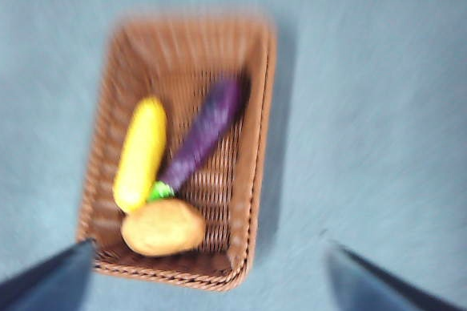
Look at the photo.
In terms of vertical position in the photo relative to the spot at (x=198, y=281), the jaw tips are further up.
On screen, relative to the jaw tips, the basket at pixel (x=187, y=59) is higher.
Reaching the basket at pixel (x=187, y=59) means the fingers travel 0.035 m left, 0.047 m up and 0.359 m forward.
